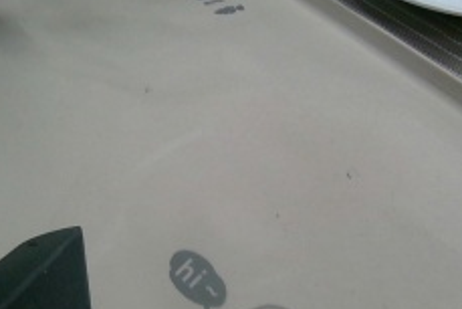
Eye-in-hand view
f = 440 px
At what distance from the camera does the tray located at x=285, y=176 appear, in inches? 8.8 in
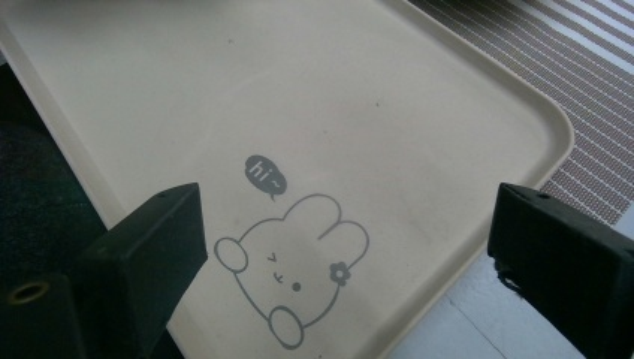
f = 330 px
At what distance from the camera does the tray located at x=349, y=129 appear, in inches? 8.5 in
